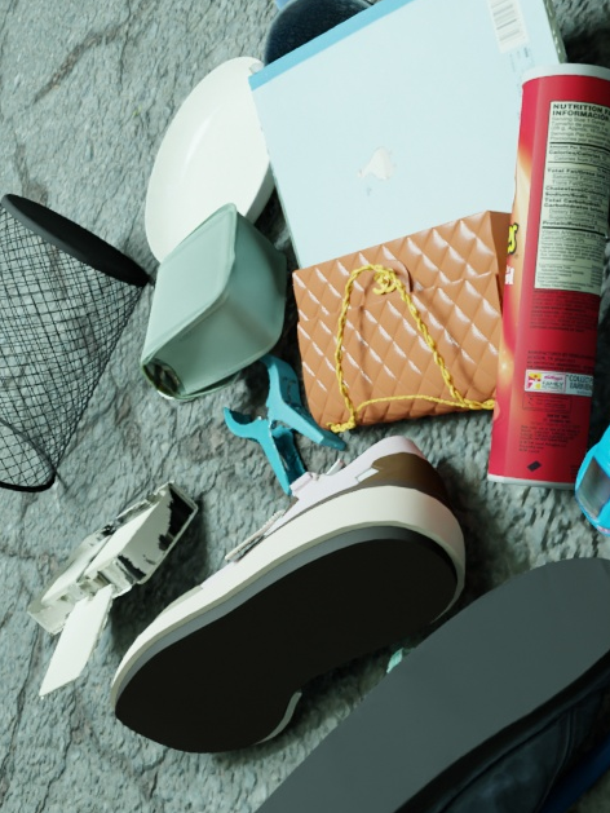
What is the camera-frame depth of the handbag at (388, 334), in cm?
72.5
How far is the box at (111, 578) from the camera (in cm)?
89.3
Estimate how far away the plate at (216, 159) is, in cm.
97.9
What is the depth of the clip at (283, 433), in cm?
83.7
